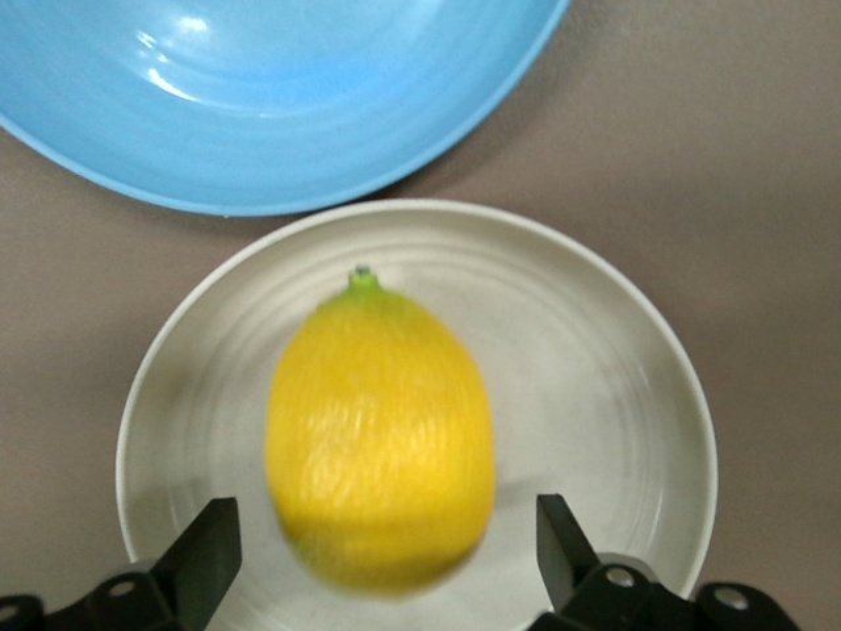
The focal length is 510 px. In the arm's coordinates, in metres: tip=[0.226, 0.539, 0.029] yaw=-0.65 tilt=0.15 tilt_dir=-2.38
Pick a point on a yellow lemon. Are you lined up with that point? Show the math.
Yellow lemon: at (383, 441)
Spot straight below the gripper: (390, 502)
Gap right in the image ~ 0.000 m
Gap up in the image ~ 0.031 m
Image right, in the arm's axes = (cos(yaw), sin(yaw)) = (cos(-0.65), sin(-0.65)) = (0.796, -0.605)
Image up, in the arm's axes = (-sin(yaw), cos(yaw)) = (0.605, 0.796)
Move = gap right * image right + gap up * image up = 0.000 * (0.796, -0.605) + 0.031 * (0.605, 0.796) = (0.019, 0.025) m
Target = tip + move = (0.226, 0.539) + (0.019, 0.025) = (0.245, 0.564) m
Distance to move = sqrt(0.019**2 + 0.025**2) = 0.031 m
Lined up (within 0.02 m)? 0.031 >= 0.02, so no
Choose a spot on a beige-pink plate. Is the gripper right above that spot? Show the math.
Beige-pink plate: at (591, 396)
Spot straight below the gripper: (390, 502)
Gap right in the image ~ 0.068 m
Gap up in the image ~ 0.030 m
Image right, in the arm's axes = (cos(yaw), sin(yaw)) = (cos(-0.65), sin(-0.65)) = (0.796, -0.605)
Image up, in the arm's axes = (-sin(yaw), cos(yaw)) = (0.605, 0.796)
Move = gap right * image right + gap up * image up = 0.068 * (0.796, -0.605) + 0.030 * (0.605, 0.796) = (0.072, -0.017) m
Target = tip + move = (0.226, 0.539) + (0.072, -0.017) = (0.298, 0.522) m
Distance to move = sqrt(0.072**2 + (-0.017)**2) = 0.074 m
Lined up (within 0.02 m)? 0.074 >= 0.02, so no
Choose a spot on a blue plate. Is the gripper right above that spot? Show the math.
Blue plate: at (291, 92)
Spot straight below the gripper: (390, 502)
Gap right in the image ~ -0.027 m
Gap up in the image ~ 0.126 m
Image right, in the arm's axes = (cos(yaw), sin(yaw)) = (cos(-0.65), sin(-0.65)) = (0.796, -0.605)
Image up, in the arm's axes = (-sin(yaw), cos(yaw)) = (0.605, 0.796)
Move = gap right * image right + gap up * image up = -0.027 * (0.796, -0.605) + 0.126 * (0.605, 0.796) = (0.055, 0.117) m
Target = tip + move = (0.226, 0.539) + (0.055, 0.117) = (0.281, 0.656) m
Distance to move = sqrt(0.055**2 + 0.117**2) = 0.129 m
Lined up (within 0.02 m)? 0.129 >= 0.02, so no
